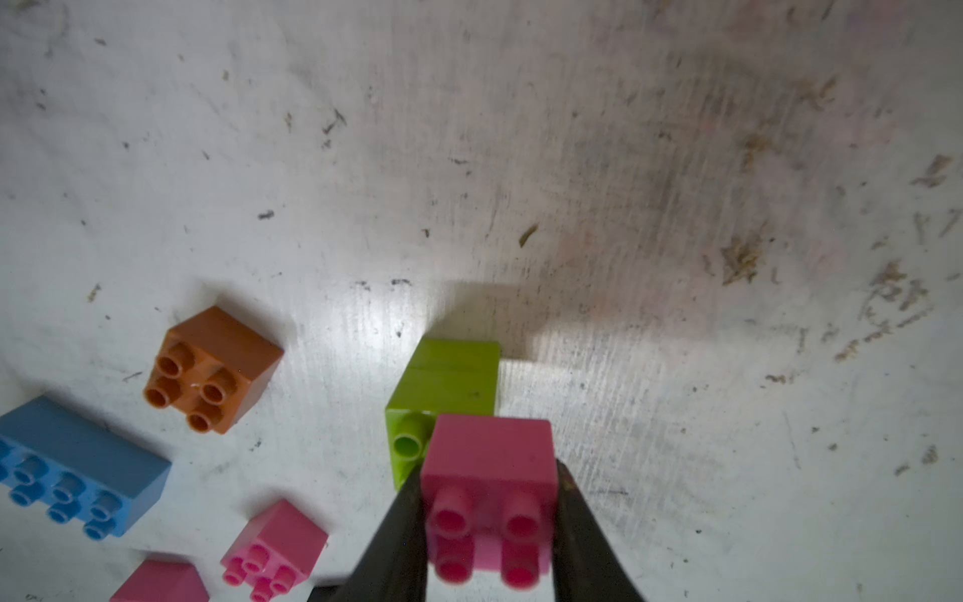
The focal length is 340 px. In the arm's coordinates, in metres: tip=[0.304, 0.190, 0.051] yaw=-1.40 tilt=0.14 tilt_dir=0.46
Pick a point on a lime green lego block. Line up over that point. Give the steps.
Lime green lego block: at (449, 379)
Spot straight below the gripper: (492, 486)
Offset right in the picture ≈ -0.016 m
Offset up in the picture ≈ 0.015 m
Picture right, in the arm's axes = (cos(yaw), sin(yaw)) = (cos(-1.40), sin(-1.40)) = (0.170, -0.985)
Picture up, in the arm's axes = (-sin(yaw), cos(yaw)) = (0.985, 0.170)
Move = offset right × picture right + offset up × picture up = -0.016 × (0.170, -0.985) + 0.015 × (0.985, 0.170) = (0.012, 0.018) m
Target = tip + move = (0.304, 0.190) + (0.012, 0.018) = (0.316, 0.208) m
Distance to move = √(0.012² + 0.018²) = 0.022 m
Lined up already (within 0.02 m)? 0.022 ≥ 0.02, so no
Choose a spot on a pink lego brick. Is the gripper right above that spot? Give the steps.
Pink lego brick: at (489, 473)
Spot straight below the gripper: (492, 486)
Offset right in the picture ≈ 0.000 m
Offset up in the picture ≈ 0.016 m
Picture right, in the arm's axes = (cos(yaw), sin(yaw)) = (cos(-1.40), sin(-1.40)) = (0.170, -0.985)
Picture up, in the arm's axes = (-sin(yaw), cos(yaw)) = (0.985, 0.170)
Move = offset right × picture right + offset up × picture up = 0.000 × (0.170, -0.985) + 0.016 × (0.985, 0.170) = (0.016, 0.003) m
Target = tip + move = (0.304, 0.190) + (0.016, 0.003) = (0.320, 0.193) m
Distance to move = √(0.016² + 0.003²) = 0.016 m
Lined up (within 0.02 m)? 0.016 < 0.02, so yes
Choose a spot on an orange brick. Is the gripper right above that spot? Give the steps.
Orange brick: at (215, 362)
Spot straight below the gripper: (492, 486)
Offset right in the picture ≈ -0.101 m
Offset up in the picture ≈ 0.016 m
Picture right, in the arm's axes = (cos(yaw), sin(yaw)) = (cos(-1.40), sin(-1.40)) = (0.170, -0.985)
Picture up, in the arm's axes = (-sin(yaw), cos(yaw)) = (0.985, 0.170)
Move = offset right × picture right + offset up × picture up = -0.101 × (0.170, -0.985) + 0.016 × (0.985, 0.170) = (-0.001, 0.102) m
Target = tip + move = (0.304, 0.190) + (-0.001, 0.102) = (0.303, 0.292) m
Distance to move = √((-0.001)² + 0.102²) = 0.102 m
Lined up (within 0.02 m)? 0.102 ≥ 0.02, so no
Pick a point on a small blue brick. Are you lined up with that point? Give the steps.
Small blue brick: at (105, 492)
Spot straight below the gripper: (492, 486)
Offset right in the picture ≈ -0.169 m
Offset up in the picture ≈ -0.047 m
Picture right, in the arm's axes = (cos(yaw), sin(yaw)) = (cos(-1.40), sin(-1.40)) = (0.170, -0.985)
Picture up, in the arm's axes = (-sin(yaw), cos(yaw)) = (0.985, 0.170)
Move = offset right × picture right + offset up × picture up = -0.169 × (0.170, -0.985) + (-0.047) × (0.985, 0.170) = (-0.075, 0.158) m
Target = tip + move = (0.304, 0.190) + (-0.075, 0.158) = (0.229, 0.348) m
Distance to move = √((-0.075)² + 0.158²) = 0.175 m
Lined up (within 0.02 m)? 0.175 ≥ 0.02, so no
